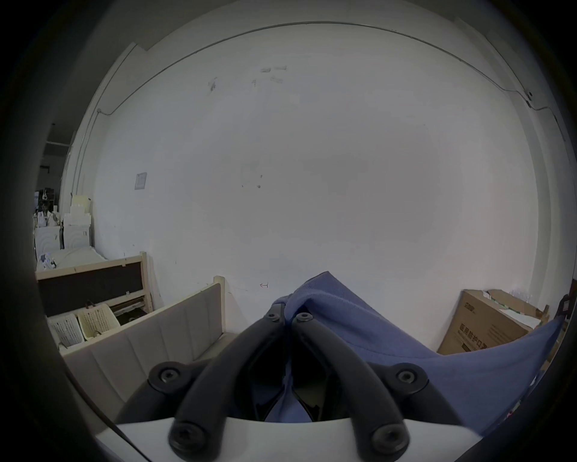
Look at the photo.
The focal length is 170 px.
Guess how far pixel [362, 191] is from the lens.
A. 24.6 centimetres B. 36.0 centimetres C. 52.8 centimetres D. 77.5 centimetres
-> D. 77.5 centimetres
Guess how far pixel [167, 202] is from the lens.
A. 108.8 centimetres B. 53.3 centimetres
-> A. 108.8 centimetres
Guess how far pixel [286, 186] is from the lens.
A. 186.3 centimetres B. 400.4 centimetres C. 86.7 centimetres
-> C. 86.7 centimetres
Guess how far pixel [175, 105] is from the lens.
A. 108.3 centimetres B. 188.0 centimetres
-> A. 108.3 centimetres
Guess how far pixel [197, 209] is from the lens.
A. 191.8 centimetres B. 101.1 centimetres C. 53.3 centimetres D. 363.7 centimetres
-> B. 101.1 centimetres
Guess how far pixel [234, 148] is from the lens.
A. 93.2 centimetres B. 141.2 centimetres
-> A. 93.2 centimetres
